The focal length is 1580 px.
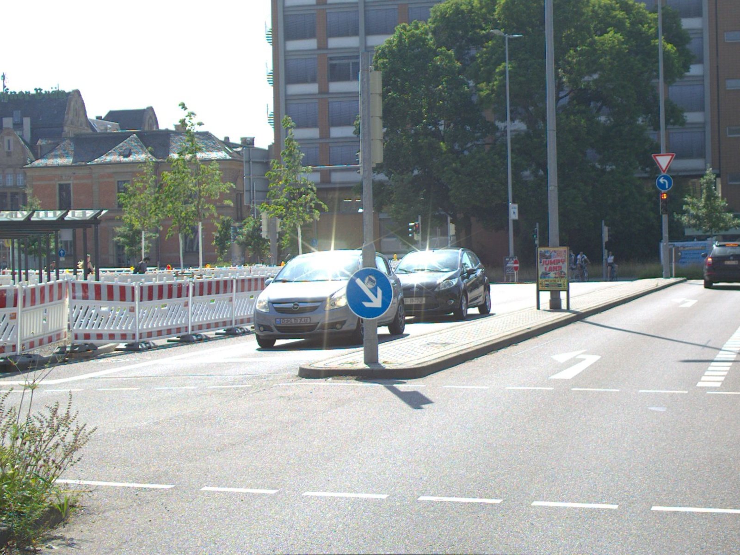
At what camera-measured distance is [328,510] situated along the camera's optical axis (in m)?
9.16

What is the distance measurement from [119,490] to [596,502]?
2.93m

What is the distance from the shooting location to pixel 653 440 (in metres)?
12.3

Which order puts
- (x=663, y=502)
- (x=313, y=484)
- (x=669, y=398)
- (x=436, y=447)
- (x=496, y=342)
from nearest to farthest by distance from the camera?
(x=663, y=502)
(x=313, y=484)
(x=436, y=447)
(x=669, y=398)
(x=496, y=342)

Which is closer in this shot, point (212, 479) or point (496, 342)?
point (212, 479)

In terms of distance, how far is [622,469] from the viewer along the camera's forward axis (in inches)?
427

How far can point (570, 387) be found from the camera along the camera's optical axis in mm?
16706

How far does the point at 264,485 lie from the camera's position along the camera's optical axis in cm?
1004

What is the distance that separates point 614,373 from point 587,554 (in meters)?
10.8

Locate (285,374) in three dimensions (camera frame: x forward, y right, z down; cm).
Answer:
(1914, -102, 117)

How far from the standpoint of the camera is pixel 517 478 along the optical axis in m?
10.4

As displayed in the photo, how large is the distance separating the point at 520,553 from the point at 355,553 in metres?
0.83

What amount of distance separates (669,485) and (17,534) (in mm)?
4302

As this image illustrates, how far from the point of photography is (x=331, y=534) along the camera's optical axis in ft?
27.6

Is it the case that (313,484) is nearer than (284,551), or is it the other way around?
(284,551)

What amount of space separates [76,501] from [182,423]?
4.77 m

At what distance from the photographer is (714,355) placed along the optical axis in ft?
69.6

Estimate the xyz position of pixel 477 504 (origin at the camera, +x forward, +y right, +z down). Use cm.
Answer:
(940, 64, 134)

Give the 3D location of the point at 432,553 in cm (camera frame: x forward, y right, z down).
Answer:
(792, 31, 137)

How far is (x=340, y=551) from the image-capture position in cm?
801

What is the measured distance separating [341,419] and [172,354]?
10.0 metres

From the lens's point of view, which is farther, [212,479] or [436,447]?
[436,447]

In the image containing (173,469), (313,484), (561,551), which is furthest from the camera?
(173,469)
